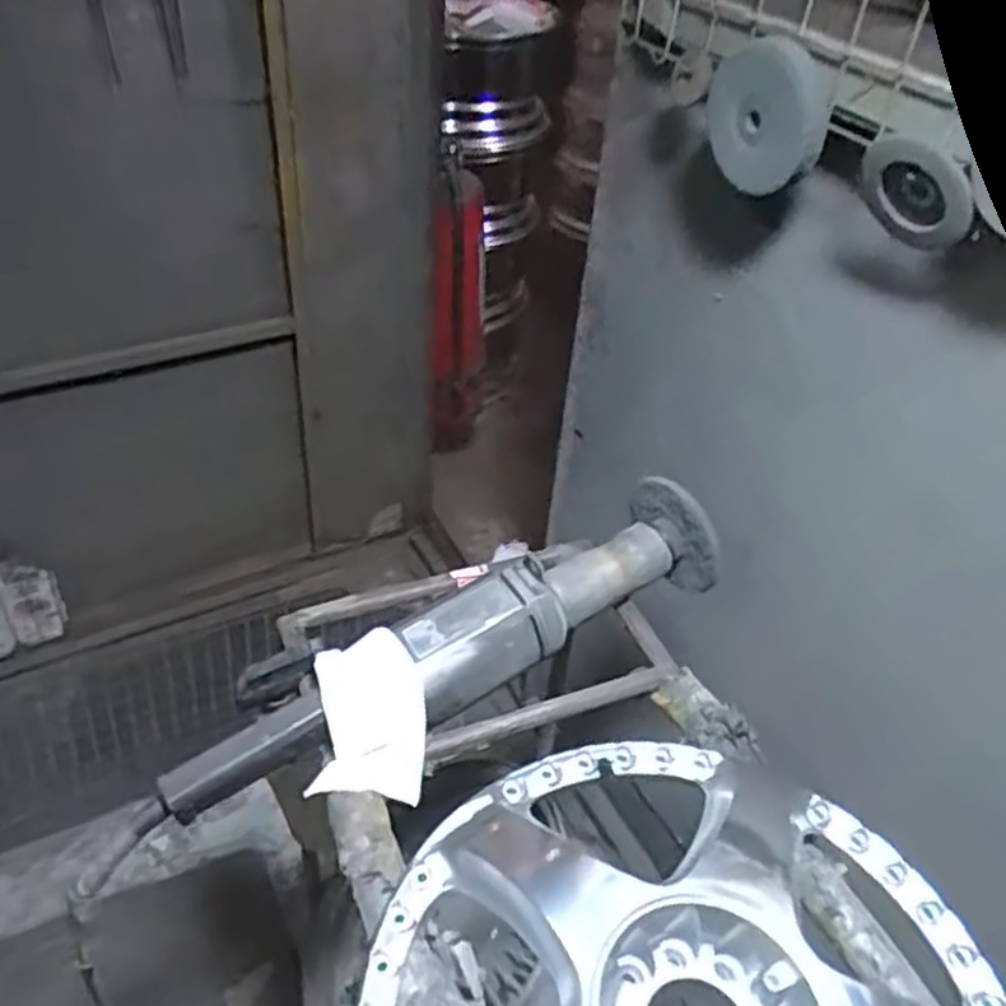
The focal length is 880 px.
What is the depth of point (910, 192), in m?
0.65
